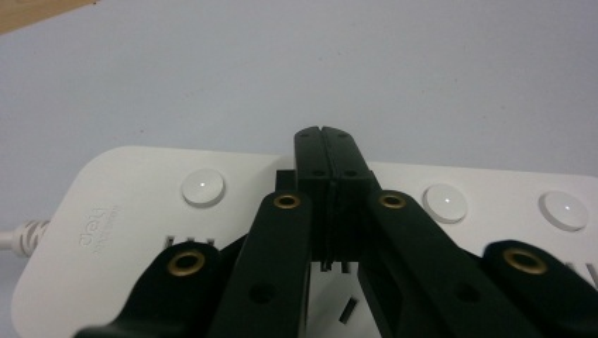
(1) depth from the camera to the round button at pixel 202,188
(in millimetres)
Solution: 106 mm
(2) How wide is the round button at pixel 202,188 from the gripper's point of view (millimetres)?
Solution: 15 mm
